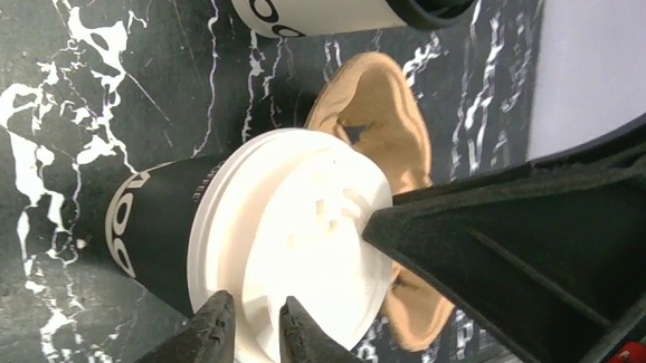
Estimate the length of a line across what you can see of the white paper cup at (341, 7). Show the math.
Actual size ≈ 12.1 cm
Endpoints: (234, 7), (469, 7)
Size in pixels = 469 − 234 = 235 px
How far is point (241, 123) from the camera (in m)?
0.28
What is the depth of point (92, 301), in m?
0.24
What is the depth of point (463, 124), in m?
0.44
